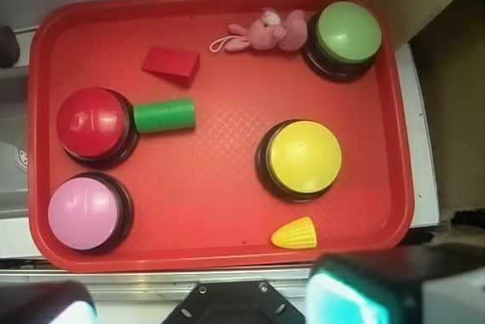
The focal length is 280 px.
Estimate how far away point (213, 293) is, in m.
0.275
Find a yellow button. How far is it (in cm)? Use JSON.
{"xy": [301, 157], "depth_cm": 26.6}
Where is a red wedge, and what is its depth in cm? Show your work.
Location: (171, 64)
Edges: (165, 79), (177, 49)
Span in the image = √((177 − 165)² + (79 − 49)²) = 32 px
Physical span ≈ 3.3 cm
Depth = focal length × physical span / span in the image = 280 × 3.3 / 32 = 28.9 cm
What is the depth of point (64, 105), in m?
0.274
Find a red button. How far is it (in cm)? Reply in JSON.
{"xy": [93, 123], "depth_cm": 26.9}
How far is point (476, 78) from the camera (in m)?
0.242
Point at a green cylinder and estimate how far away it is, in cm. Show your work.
Location: (165, 114)
Edges: (134, 120), (194, 112)
Span in the image = √((194 − 134)² + (120 − 112)²) = 61 px
Physical span ≈ 6.0 cm
Depth = focal length × physical span / span in the image = 280 × 6.0 / 61 = 27.5 cm
